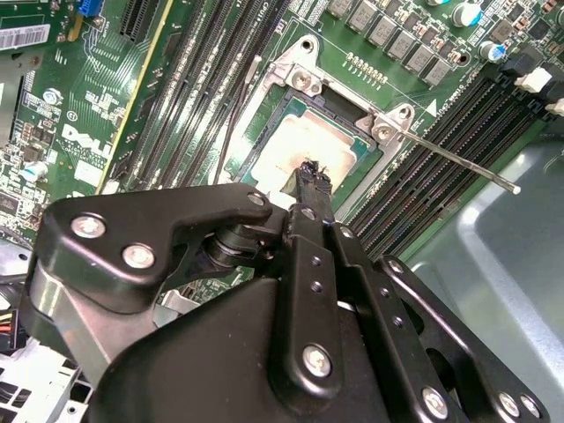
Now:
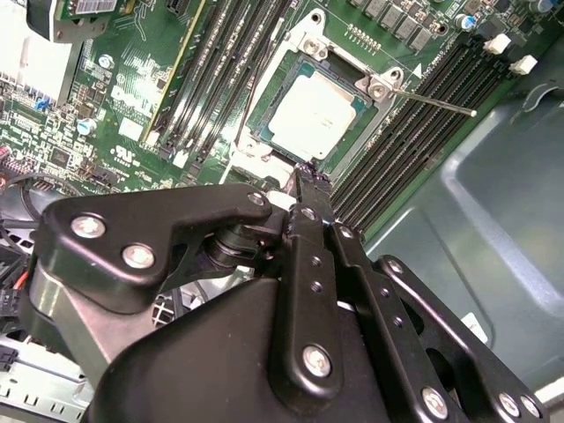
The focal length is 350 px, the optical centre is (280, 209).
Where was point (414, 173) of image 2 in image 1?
[425, 223]
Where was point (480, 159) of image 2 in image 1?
[506, 214]
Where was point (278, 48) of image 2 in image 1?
[261, 81]
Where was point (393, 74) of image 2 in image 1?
[402, 112]
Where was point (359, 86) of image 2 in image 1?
[361, 126]
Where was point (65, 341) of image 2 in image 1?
on the gripper
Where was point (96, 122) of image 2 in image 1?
[47, 165]
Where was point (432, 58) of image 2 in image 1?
[450, 93]
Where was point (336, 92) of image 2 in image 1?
[332, 134]
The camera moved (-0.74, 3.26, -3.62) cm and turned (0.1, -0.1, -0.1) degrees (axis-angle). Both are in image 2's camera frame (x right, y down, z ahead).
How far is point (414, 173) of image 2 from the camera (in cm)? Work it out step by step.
Match in image 1: (425, 223)
Lens distortion: small
Corrected for the turn = (425, 223) rotated by (-0.1, 0.1, 0.1) degrees = (426, 224)
Parallax in y = 224 − 173 = 51 px
Pixels from centre = 224 − 209 = 15 px
Depth = (focal length × move down − pixels from centre × move ahead) / parallax = (350 × 3.26 − 15 × (-3.62)) / 51 = (1141 − (-54.3)) / 51 = 1195.3 / 51 = 23.4 cm
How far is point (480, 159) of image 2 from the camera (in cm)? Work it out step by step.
Match in image 1: (506, 214)
Lens distortion: small
Corrected for the turn = (506, 214) rotated by (-0.1, 0.1, 0.1) degrees = (507, 215)
Parallax in y = 215 − 159 = 56 px
Pixels from centre = 215 − 209 = 6 px
Depth = (focal length × move down − pixels from centre × move ahead) / parallax = (350 × 3.26 − 6 × (-3.62)) / 56 = (1141 − (-21.72)) / 56 = 1162.72 / 56 = 20.8 cm
